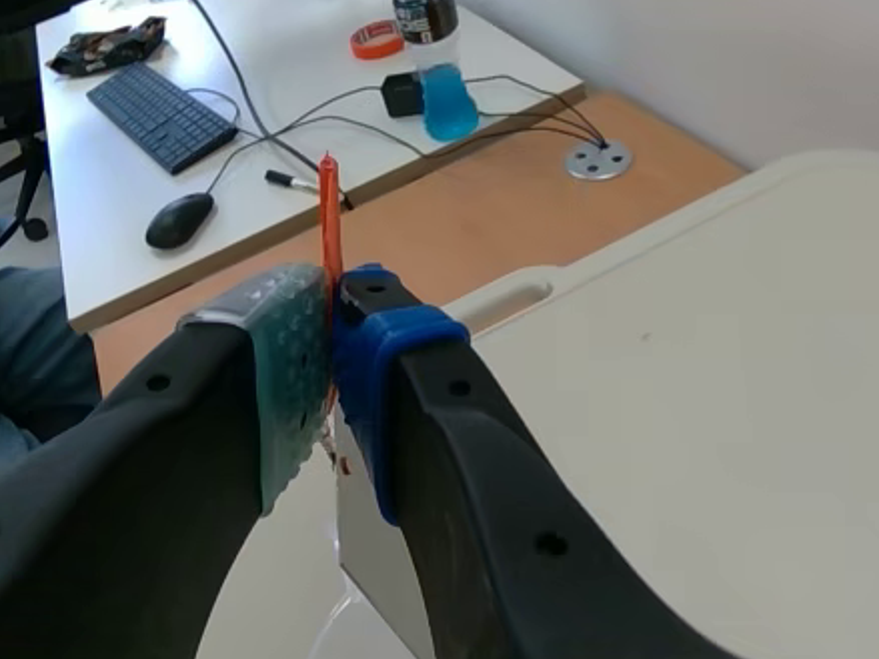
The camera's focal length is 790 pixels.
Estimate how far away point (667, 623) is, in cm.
6.0
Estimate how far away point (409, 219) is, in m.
0.909
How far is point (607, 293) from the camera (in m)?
0.450
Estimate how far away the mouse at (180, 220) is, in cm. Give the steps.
True span ≈ 9.8 cm
Endpoints: (154, 247), (207, 193)
Span in pixels = √((207 - 154)² + (247 - 193)²) = 76 px
Depth = focal length × true span / span in pixels = 790 × 9.8 / 76 = 101.9 cm
